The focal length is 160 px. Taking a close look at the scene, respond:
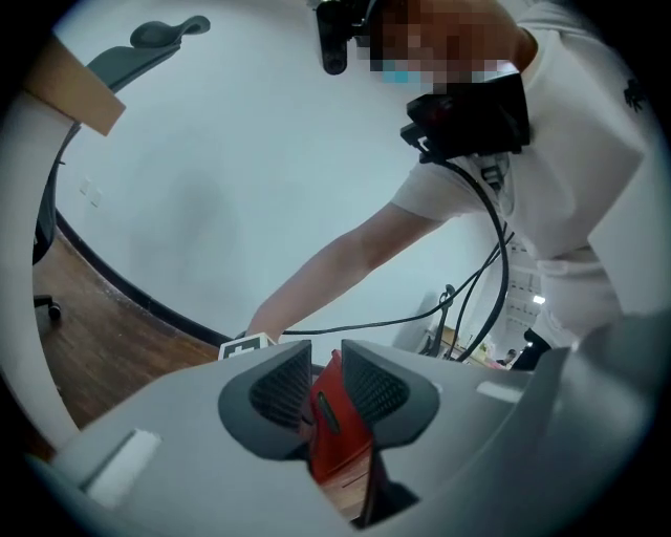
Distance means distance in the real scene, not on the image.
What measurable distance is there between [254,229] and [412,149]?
1.184m

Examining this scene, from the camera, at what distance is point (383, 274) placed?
1027 mm

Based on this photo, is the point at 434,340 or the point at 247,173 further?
the point at 434,340

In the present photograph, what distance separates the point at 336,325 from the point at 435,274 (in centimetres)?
96.8

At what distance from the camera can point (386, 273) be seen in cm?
103.6

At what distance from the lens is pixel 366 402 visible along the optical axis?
0.080 metres

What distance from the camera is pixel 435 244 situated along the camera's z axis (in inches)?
46.56

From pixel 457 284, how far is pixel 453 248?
0.440 m

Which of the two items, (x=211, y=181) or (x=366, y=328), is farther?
(x=366, y=328)

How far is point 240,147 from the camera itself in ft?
1.878

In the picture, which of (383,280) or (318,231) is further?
(383,280)

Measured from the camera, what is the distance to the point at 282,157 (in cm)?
66.4

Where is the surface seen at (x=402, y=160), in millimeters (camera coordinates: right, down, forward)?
(463, -720, 917)

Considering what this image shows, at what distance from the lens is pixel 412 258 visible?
1106 millimetres

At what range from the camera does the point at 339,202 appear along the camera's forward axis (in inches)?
32.44

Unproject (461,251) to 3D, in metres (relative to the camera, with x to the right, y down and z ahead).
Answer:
(1.309, -0.157, 1.368)

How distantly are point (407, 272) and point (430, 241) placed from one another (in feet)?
1.101

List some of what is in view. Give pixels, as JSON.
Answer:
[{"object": "red box", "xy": [338, 421]}]
